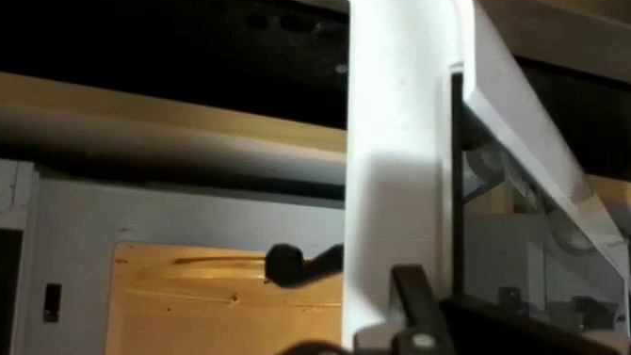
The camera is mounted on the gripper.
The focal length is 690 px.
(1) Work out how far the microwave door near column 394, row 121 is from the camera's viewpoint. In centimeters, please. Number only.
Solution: 18.2
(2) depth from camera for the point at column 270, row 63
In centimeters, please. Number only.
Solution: 46.4
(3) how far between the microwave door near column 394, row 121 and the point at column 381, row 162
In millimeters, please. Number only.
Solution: 11
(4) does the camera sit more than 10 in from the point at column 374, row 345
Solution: No
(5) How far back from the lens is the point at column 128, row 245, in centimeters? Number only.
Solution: 42.5
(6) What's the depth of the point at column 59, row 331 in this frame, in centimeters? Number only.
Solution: 39.3
